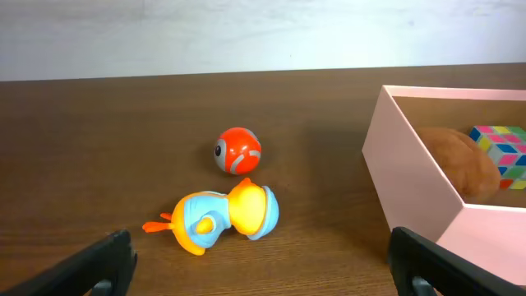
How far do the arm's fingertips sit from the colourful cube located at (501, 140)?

35.3 cm.

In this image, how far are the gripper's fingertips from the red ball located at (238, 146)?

22.0 cm.

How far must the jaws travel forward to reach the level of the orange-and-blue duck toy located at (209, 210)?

11.8 cm.

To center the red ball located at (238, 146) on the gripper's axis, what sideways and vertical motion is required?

Left by 3.0 cm and down by 6.2 cm.

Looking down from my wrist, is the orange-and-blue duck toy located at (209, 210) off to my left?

Yep.

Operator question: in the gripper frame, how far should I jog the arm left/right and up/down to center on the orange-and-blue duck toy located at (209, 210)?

Left by 4.9 cm and down by 8.2 cm.

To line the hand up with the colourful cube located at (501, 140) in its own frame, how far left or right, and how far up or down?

Right by 27.7 cm and down by 5.4 cm.

